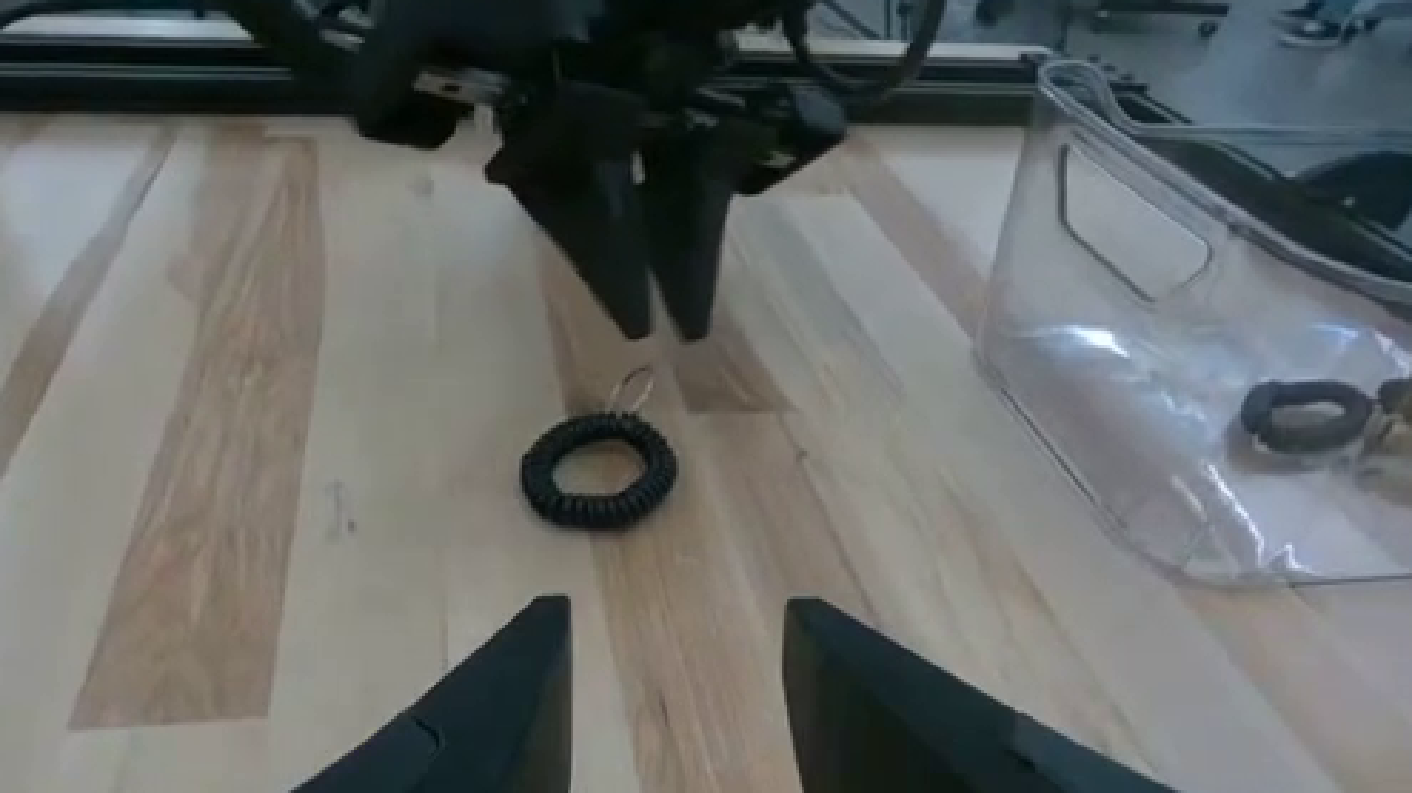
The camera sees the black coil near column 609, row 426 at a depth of 12.1 inches.
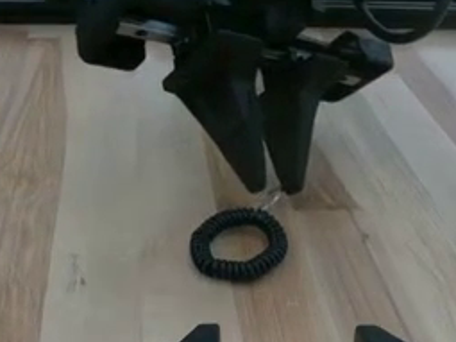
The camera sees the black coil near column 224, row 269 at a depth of 11.0 inches.
